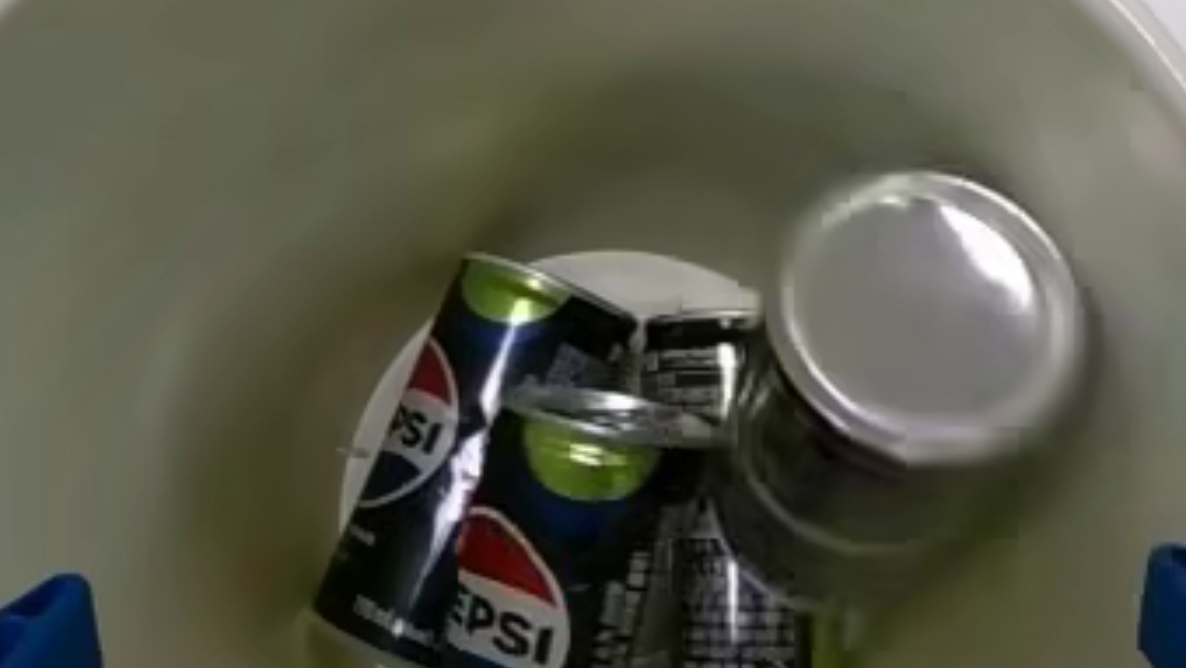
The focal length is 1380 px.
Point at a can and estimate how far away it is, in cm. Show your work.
Pixel: (390, 571)
Endpoints: (374, 649), (558, 280)
Size in pixels = √((558 − 374)² + (649 − 280)²) = 412 px
Physical size ≈ 10.2 cm
Depth = focal length × physical size / size in pixels = 1380 × 10.2 / 412 = 34.2 cm
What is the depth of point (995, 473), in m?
0.239
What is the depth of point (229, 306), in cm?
29.9
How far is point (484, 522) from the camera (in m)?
0.317
